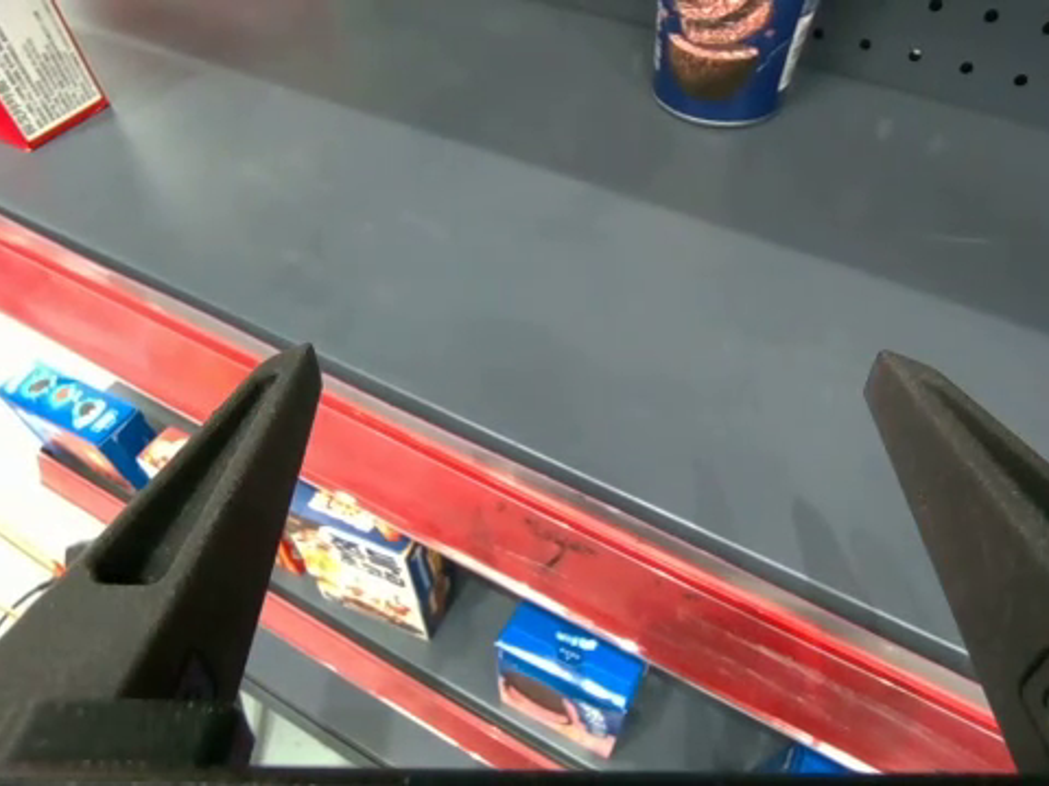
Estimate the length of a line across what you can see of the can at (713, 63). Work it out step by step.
True size ~ 7.0 cm
Edges: (654, 63), (796, 63)
Apparent size = 796 - 654 = 142 px
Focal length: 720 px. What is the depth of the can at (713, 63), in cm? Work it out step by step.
Distance from the camera = focal length * true size / apparent size = 720 * 7.0 / 142 = 35.5 cm
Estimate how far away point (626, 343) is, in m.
0.29
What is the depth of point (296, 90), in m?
0.38
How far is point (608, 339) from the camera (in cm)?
29.0
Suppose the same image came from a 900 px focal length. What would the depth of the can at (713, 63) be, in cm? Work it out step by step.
Distance from the camera = focal length * true size / apparent size = 900 * 7.0 / 142 = 44.4 cm
